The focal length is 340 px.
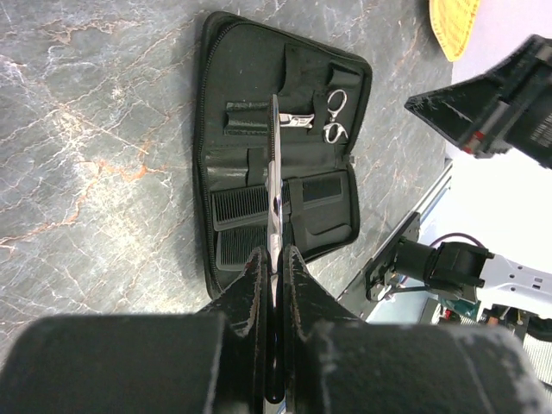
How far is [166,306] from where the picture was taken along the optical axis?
0.857 feet

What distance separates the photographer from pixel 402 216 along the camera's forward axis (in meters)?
0.610

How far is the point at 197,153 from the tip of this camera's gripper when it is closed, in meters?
0.120

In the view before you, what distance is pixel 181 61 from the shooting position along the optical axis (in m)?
0.222

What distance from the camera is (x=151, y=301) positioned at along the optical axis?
9.82 inches

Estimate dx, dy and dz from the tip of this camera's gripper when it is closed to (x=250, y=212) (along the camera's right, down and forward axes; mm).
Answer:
(-24, -15, 134)

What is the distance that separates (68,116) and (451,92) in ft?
1.012

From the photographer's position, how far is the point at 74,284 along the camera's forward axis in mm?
204

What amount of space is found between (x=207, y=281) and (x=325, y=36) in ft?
0.835

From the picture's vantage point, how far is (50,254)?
0.190 m

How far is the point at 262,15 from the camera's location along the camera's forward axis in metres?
0.263

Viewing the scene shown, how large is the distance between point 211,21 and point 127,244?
0.156 metres

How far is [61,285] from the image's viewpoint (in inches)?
7.83

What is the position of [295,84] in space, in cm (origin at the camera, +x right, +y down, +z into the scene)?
(1.2, -10.9, 29.5)

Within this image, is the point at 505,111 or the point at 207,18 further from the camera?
the point at 505,111

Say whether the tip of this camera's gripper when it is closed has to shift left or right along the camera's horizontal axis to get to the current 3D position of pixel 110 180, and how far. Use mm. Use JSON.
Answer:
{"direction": "left", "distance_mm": 103}

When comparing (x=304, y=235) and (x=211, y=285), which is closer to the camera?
(x=211, y=285)

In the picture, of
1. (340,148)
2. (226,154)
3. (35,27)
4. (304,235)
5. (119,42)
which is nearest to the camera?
(35,27)

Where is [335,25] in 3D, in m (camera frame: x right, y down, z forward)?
(0.055, -0.183, 0.335)

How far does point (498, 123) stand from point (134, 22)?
280mm

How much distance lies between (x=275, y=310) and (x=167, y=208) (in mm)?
169

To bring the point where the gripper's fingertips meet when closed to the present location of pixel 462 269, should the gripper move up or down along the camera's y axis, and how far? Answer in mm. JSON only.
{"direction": "down", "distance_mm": 74}

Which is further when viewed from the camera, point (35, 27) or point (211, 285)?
point (211, 285)

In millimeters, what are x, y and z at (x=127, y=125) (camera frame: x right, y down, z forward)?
(-94, -51, 205)

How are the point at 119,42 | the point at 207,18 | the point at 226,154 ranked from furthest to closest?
the point at 226,154, the point at 207,18, the point at 119,42

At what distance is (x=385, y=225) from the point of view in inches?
21.96

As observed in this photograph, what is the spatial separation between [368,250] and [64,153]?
0.443 m
